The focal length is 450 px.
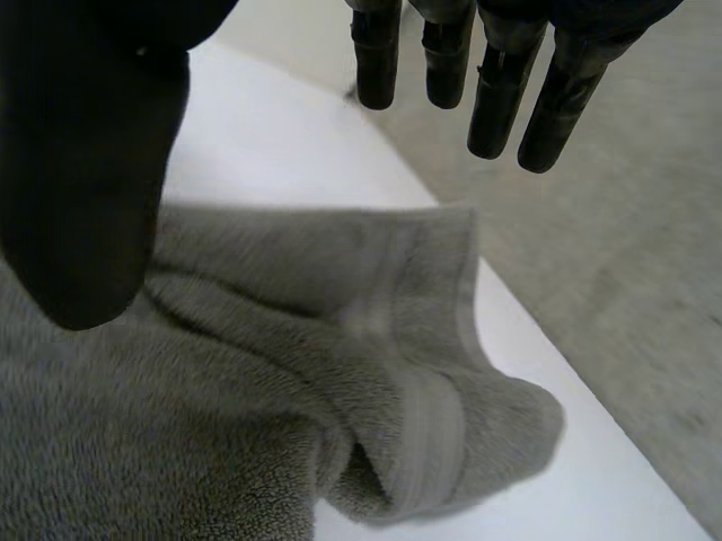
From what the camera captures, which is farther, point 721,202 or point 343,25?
point 343,25

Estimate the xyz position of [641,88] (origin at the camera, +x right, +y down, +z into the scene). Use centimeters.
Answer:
(36.7, -23.0, 56.8)

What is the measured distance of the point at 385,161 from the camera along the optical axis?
74.9 cm

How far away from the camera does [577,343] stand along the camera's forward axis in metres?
0.610

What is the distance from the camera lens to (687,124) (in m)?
0.534

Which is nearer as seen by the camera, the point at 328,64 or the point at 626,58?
the point at 626,58

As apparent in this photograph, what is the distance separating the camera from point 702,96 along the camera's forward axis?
0.525 m

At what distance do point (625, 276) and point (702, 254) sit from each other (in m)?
0.084

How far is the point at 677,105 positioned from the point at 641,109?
0.038 metres

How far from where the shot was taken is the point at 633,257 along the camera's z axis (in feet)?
1.865

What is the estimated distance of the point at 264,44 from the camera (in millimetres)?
732

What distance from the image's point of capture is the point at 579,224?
614mm

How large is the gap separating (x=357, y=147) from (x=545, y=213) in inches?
12.03

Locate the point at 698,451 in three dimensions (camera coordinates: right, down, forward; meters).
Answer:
(0.401, 0.217, 0.516)

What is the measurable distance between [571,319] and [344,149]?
407mm

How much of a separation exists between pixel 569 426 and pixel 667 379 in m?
0.151

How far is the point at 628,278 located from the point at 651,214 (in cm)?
8.5

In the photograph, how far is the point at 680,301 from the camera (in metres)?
0.533

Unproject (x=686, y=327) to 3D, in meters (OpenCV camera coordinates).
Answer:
(0.395, 0.073, 0.528)

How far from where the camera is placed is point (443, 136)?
766 mm

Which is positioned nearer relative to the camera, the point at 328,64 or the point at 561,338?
the point at 561,338
